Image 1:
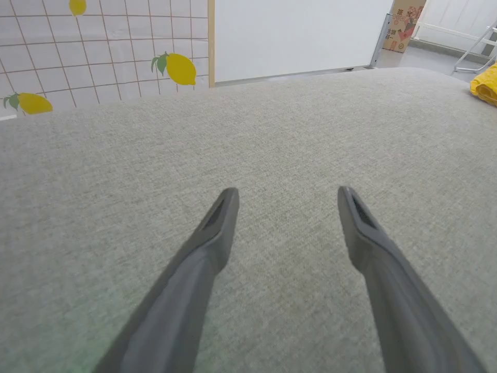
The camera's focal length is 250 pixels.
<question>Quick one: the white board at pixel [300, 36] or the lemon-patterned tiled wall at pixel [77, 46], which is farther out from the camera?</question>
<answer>white board</answer>
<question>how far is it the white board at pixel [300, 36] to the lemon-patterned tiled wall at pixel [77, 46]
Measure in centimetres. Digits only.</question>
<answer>83.2</answer>
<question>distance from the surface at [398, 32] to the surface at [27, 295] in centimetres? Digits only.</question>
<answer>293.8</answer>
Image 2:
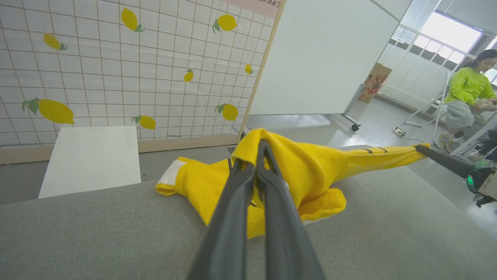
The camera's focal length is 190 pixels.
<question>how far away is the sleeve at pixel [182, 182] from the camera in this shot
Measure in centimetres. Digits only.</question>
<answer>29.4</answer>
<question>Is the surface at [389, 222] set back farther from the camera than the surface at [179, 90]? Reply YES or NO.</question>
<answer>NO.</answer>
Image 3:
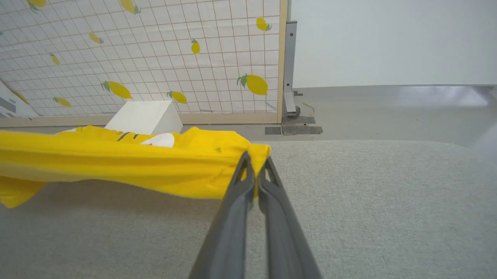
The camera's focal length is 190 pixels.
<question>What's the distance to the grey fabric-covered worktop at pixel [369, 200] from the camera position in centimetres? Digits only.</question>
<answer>22.7</answer>
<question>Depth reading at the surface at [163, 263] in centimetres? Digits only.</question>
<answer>19.1</answer>
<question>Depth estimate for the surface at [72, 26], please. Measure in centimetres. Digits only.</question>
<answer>62.3</answer>
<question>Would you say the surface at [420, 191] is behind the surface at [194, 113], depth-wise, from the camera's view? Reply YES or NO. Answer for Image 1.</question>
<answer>NO.</answer>
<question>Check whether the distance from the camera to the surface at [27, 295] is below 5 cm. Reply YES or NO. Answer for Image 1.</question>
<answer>NO.</answer>
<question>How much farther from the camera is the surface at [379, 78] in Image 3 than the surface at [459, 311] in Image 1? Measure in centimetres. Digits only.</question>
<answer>74.6</answer>
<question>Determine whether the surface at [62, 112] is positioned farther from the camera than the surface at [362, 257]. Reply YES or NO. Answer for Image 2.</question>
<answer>YES.</answer>
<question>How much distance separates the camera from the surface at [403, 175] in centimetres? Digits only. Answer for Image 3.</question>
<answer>25.2</answer>
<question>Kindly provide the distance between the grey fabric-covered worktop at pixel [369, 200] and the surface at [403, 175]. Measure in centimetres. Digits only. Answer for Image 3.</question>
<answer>7.5</answer>
